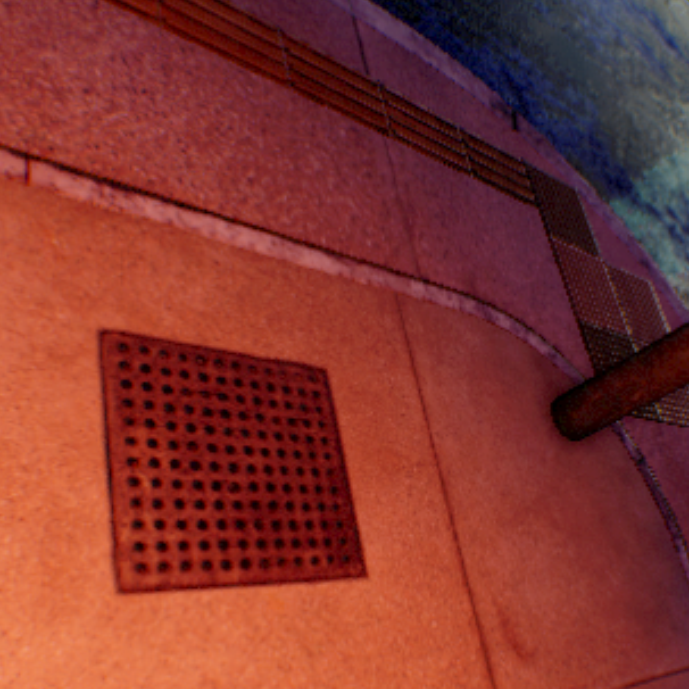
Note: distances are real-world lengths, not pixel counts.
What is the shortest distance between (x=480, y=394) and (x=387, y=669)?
116 centimetres

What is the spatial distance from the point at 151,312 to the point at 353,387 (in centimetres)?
65

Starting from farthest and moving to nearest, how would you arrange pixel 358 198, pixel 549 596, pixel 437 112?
pixel 437 112
pixel 358 198
pixel 549 596

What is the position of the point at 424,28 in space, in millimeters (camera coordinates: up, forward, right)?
(1835, 4507, 507)

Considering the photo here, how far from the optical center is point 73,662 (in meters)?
1.47

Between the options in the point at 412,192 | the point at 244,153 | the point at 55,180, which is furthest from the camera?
the point at 412,192

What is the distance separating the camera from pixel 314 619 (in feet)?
5.95

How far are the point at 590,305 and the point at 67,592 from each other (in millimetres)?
2860

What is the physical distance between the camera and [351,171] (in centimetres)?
291

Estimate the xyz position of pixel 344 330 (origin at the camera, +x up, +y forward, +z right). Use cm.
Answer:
(3, 243, 2)

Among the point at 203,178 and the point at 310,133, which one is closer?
the point at 203,178

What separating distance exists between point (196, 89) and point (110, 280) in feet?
2.96

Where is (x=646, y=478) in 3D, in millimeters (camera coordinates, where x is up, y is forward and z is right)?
(-620, 3152, 1402)

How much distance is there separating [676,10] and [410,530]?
1051 centimetres

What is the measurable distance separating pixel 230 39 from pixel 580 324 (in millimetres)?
1934

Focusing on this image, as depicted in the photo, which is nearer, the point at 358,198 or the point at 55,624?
the point at 55,624

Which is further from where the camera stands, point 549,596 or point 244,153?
point 244,153

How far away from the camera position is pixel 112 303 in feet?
6.45

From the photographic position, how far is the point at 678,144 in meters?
7.01

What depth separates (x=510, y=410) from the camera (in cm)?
277

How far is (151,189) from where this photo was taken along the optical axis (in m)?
2.24

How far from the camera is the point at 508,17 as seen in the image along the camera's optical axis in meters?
5.55

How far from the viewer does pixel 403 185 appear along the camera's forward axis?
3.09m
